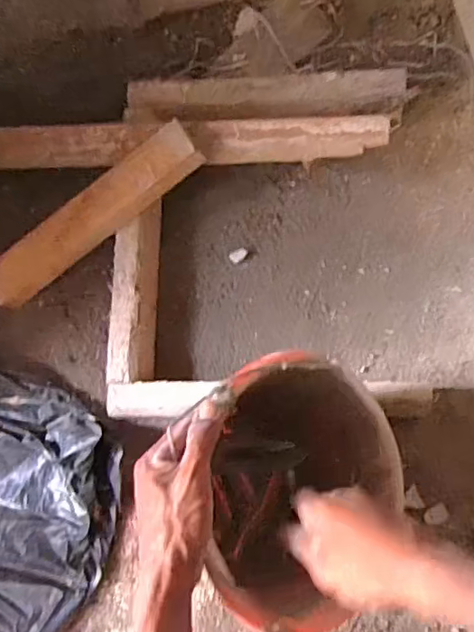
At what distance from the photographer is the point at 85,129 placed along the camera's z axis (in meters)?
0.759

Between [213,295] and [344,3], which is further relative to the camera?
[344,3]

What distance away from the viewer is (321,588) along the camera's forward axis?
41.6 cm

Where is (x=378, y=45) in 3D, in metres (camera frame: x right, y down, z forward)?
(0.218, -0.415, 0.852)

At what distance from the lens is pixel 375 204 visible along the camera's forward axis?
2.526ft

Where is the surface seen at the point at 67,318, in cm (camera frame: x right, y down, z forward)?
(-22.7, 0.3, 76.3)

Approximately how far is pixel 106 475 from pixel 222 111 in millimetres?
468

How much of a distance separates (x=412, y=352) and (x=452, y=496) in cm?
18.0

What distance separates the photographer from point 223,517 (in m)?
0.620

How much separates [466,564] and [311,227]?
504 mm

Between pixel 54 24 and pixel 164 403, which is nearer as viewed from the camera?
pixel 164 403

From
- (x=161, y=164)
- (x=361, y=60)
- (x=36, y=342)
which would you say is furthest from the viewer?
(x=361, y=60)

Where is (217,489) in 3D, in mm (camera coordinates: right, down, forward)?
(-22, 194, 624)

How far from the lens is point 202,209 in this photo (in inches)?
31.21

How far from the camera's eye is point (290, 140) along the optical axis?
2.289 ft

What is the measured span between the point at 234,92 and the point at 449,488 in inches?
23.06

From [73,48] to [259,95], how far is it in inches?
14.19

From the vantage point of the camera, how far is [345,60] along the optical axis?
848 millimetres

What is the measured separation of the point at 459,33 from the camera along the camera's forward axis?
83.9 centimetres

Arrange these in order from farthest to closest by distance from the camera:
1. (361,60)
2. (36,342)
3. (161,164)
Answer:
1. (361,60)
2. (36,342)
3. (161,164)

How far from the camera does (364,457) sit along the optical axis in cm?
57.6

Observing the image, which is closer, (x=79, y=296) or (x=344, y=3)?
(x=79, y=296)

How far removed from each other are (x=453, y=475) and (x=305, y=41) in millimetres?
650
